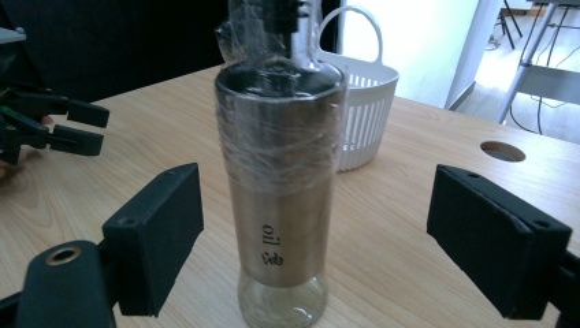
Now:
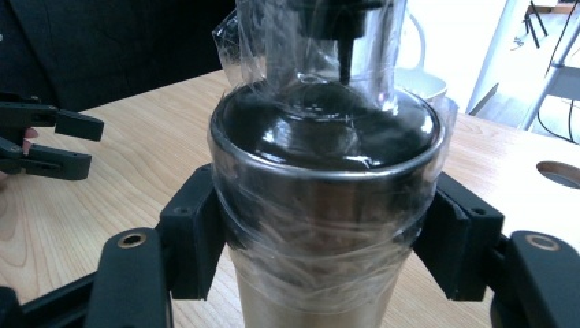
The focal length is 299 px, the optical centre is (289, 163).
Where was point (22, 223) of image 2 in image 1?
[43, 195]
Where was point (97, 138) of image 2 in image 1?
[103, 125]
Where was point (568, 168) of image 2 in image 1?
[508, 147]
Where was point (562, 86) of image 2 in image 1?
[531, 84]
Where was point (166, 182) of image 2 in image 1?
[165, 162]
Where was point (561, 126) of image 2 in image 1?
[531, 121]
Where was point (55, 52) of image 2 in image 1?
[46, 52]
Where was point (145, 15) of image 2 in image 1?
[134, 17]
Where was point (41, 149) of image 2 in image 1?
[63, 129]
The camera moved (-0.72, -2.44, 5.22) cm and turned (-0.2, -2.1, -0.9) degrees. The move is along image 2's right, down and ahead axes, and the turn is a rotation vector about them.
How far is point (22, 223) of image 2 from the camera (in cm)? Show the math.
Same point in image 1: (43, 195)
Lens distortion: small
Corrected for the turn = (43, 195) rotated by (0.2, 2.1, 0.9) degrees = (60, 189)
Shift in x = 60 - 22 = 38 px
Pixels from centre = 60 - 289 = -229 px
Depth = (focal length * move right - pixels from centre * move ahead) / shift = (299 * (-0.72) - (-229) * 5.22) / 38 = (-215.28 - (-1195.38)) / 38 = 980.1 / 38 = 25.8 cm
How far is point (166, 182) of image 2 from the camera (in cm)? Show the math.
Same point in image 1: (165, 162)
Lens distortion: small
Corrected for the turn = (165, 162) rotated by (0.2, 2.1, 0.9) degrees = (178, 159)
Shift in y = 159 - 182 = -23 px
Pixels from centre = 159 - 163 = -4 px
Depth = (focal length * move down - pixels from centre * move ahead) / shift = (299 * (-2.44) - (-4) * 5.22) / (-23) = (-729.56 - (-20.88)) / (-23) = -708.68 / (-23) = 30.8 cm
